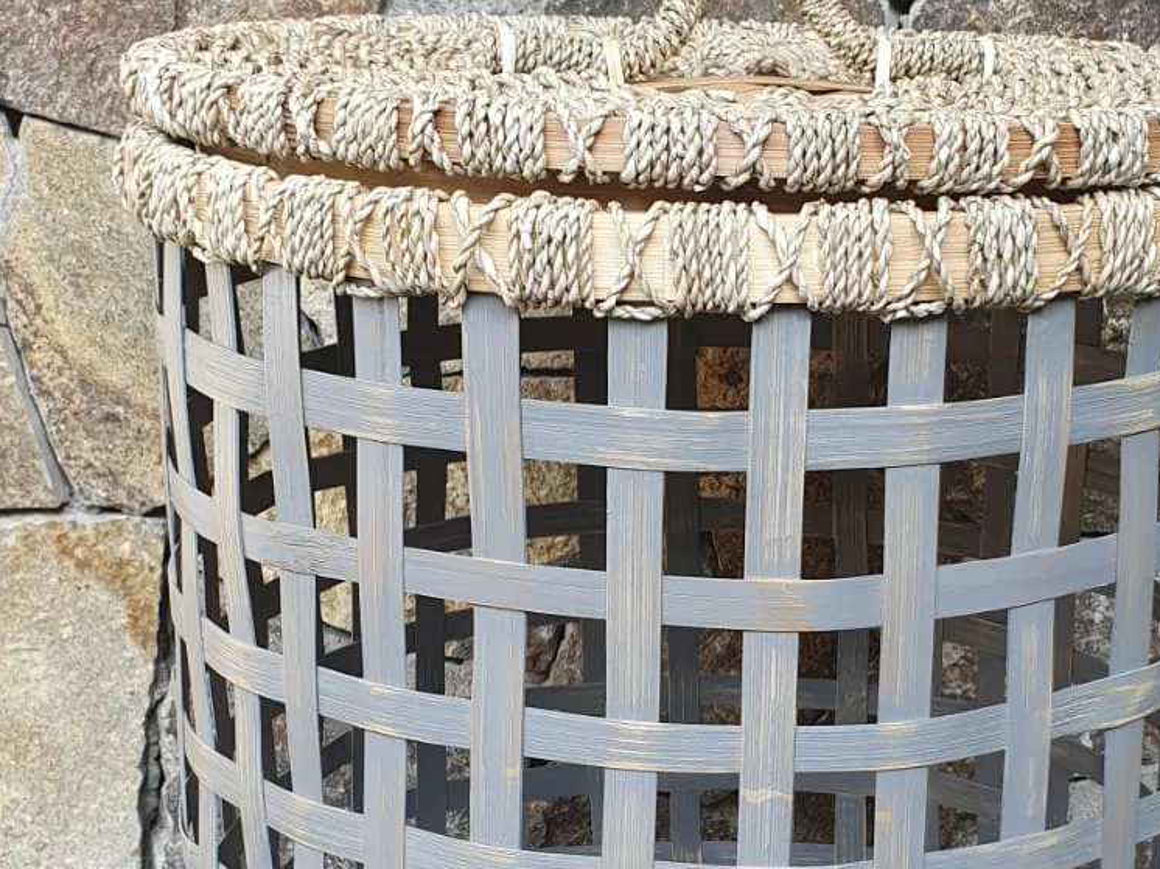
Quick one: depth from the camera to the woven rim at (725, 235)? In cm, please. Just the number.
93.3
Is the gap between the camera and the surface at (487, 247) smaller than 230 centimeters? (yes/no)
Yes
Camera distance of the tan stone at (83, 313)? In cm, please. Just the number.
139.0
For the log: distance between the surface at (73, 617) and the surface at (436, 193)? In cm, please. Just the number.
54.6
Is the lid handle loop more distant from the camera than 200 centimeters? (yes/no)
No
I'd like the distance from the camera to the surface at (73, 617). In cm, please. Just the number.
143.2
